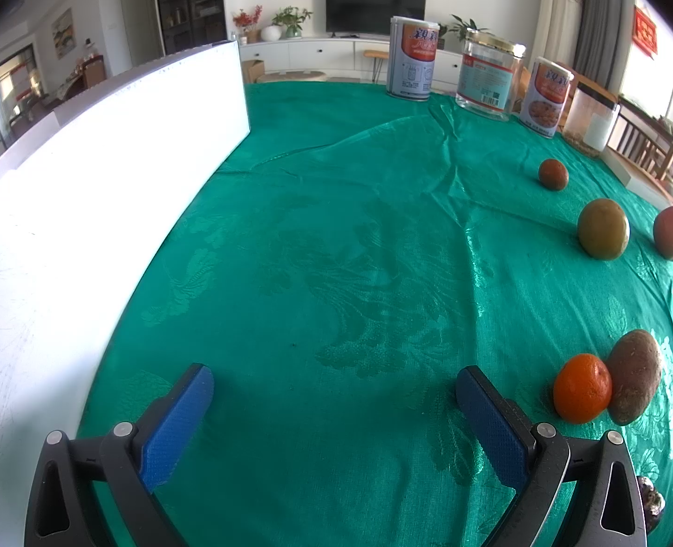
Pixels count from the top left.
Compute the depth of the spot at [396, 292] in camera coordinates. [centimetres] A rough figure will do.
Around 14 centimetres
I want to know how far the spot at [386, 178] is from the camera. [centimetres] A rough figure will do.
Around 20 centimetres
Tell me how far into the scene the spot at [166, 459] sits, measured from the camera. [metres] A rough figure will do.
Around 0.06 metres
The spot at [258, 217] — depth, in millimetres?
Around 171 millimetres
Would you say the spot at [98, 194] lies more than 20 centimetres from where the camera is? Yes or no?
No
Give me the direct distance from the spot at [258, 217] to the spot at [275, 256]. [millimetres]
Around 36 millimetres
